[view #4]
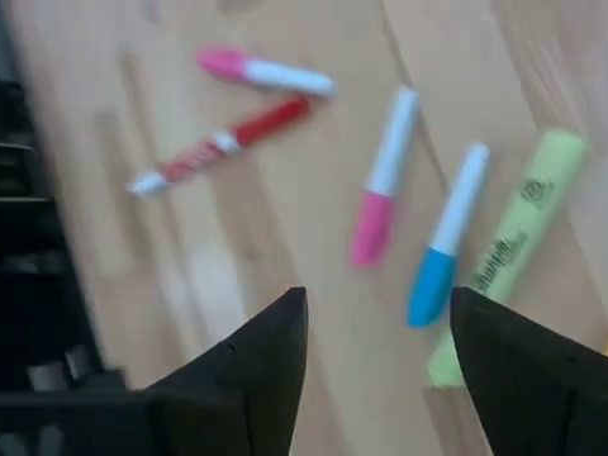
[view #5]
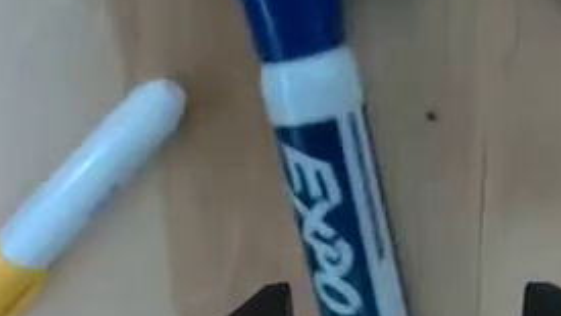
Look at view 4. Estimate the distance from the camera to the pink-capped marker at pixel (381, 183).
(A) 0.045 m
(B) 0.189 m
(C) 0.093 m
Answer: B
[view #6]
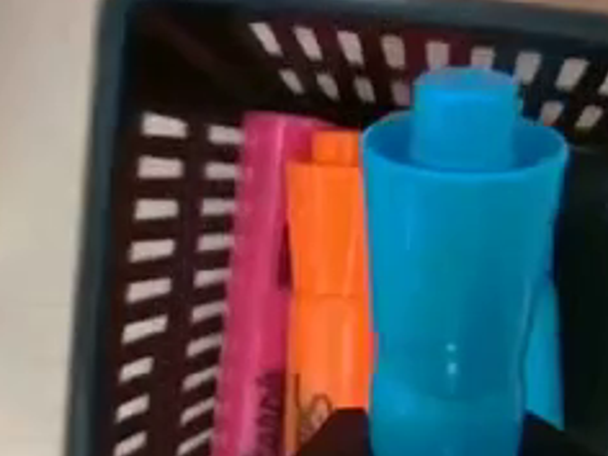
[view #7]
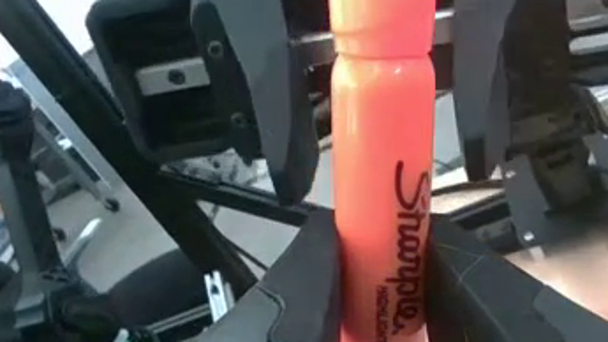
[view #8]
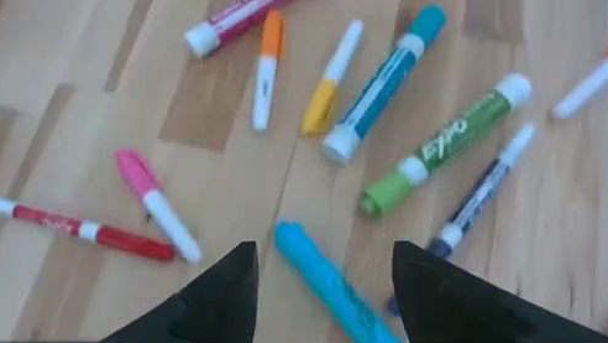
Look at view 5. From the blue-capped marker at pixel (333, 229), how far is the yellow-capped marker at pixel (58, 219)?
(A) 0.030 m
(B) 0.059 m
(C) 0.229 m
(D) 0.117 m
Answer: B
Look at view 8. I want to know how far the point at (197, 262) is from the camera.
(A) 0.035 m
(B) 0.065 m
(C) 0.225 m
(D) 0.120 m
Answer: C
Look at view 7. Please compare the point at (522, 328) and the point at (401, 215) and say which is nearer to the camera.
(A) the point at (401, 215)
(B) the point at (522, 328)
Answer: B
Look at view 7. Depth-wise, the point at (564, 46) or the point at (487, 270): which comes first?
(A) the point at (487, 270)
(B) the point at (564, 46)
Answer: A
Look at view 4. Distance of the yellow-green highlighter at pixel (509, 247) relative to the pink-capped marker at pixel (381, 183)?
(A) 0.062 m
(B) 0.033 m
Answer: A
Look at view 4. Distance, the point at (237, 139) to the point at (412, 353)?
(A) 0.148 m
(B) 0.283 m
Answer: A
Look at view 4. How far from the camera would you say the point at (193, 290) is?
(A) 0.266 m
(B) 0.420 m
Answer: A
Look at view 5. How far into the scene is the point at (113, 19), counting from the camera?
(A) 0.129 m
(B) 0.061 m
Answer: A
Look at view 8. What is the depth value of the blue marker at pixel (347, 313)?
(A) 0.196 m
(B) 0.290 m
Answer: A
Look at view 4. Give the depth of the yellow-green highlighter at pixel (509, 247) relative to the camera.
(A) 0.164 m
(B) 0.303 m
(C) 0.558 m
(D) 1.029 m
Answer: A
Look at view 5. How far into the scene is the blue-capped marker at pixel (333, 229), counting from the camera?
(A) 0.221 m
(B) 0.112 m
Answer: B
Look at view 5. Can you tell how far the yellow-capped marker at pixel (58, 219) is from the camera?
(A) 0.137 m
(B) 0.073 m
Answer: A
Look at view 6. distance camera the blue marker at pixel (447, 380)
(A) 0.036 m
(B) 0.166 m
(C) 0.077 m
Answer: C
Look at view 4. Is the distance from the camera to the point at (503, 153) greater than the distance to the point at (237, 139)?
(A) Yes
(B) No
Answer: B
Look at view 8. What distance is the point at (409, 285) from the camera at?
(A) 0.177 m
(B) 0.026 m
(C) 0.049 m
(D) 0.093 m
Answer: D
